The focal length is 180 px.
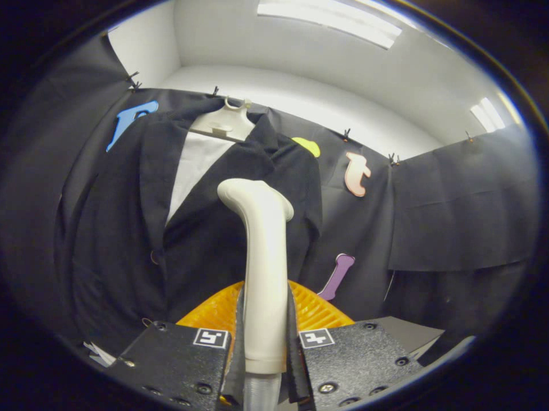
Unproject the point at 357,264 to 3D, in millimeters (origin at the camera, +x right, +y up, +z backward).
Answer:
(443, -353, -859)

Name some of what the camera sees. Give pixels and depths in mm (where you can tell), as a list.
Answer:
- dark jacket [195, 228]
- pale hanger [223, 122]
- garment steamer [263, 268]: 115 mm
- white panel [195, 165]: 254 mm

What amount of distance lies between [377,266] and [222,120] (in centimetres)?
104.6

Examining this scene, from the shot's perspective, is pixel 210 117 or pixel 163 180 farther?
pixel 210 117

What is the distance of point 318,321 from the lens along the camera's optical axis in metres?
0.077

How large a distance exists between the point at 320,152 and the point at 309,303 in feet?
3.072

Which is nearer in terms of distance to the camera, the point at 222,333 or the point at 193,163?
the point at 222,333

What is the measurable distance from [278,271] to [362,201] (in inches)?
36.72

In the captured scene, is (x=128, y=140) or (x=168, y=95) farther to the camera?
(x=168, y=95)

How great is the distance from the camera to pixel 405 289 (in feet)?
2.362

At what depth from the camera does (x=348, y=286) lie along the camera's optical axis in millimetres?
823

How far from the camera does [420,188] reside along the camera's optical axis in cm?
77.0

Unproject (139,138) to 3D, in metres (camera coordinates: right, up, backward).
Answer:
(-0.231, 0.135, -0.232)

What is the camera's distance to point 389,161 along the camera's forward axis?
1046 millimetres

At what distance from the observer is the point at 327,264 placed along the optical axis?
81.4 centimetres

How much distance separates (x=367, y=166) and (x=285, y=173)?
90.4 cm

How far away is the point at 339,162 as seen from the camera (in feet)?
3.047

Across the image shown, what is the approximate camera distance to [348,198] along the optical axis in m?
0.887
